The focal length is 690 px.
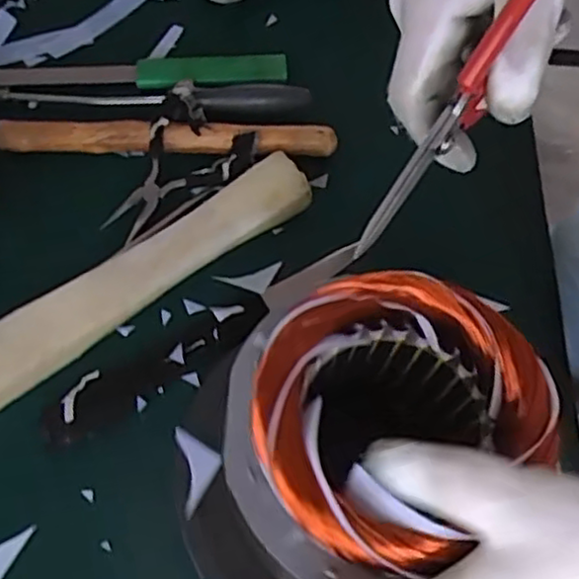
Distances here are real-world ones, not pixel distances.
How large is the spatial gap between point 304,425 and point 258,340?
54 millimetres

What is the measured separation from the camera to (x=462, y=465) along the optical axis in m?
0.254

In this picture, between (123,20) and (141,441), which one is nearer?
(141,441)

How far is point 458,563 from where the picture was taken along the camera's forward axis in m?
0.260

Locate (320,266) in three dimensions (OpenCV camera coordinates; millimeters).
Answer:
(21, -16, 469)

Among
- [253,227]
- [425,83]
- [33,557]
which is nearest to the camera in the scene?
[425,83]

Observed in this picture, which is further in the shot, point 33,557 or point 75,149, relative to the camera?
point 75,149

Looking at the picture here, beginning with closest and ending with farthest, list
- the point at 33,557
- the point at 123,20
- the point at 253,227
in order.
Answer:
the point at 33,557 < the point at 253,227 < the point at 123,20

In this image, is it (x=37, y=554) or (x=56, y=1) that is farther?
(x=56, y=1)

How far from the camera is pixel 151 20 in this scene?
0.546 m

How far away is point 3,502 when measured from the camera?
1.310 feet

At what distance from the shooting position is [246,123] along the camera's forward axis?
503 millimetres

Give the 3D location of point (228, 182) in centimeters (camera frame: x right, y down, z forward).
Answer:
(-4.3, -7.6, 48.1)

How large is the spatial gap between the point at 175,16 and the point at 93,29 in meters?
0.067

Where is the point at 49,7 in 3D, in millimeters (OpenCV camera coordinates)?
(-196, -231, 548)

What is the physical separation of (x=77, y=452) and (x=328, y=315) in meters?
0.199

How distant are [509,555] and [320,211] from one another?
29.7cm

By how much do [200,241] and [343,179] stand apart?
0.127 m

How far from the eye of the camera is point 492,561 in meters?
0.249

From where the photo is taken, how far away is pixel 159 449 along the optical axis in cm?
42.0

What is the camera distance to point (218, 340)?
44.0 centimetres

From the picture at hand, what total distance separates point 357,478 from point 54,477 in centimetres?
21.1

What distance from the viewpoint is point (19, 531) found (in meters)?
0.394
